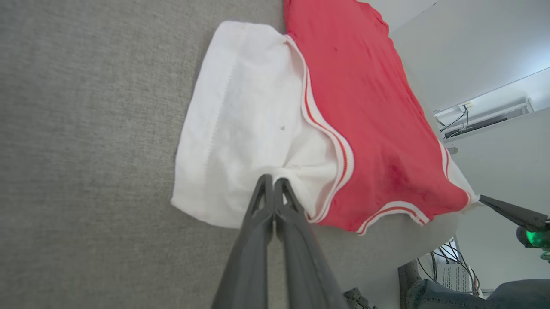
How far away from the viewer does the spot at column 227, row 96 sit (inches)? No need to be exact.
5
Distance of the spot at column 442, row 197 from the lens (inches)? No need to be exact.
10
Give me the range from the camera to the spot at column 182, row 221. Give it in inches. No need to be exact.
5
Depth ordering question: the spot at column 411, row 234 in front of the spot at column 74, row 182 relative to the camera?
No
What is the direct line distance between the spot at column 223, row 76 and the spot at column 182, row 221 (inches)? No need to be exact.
3
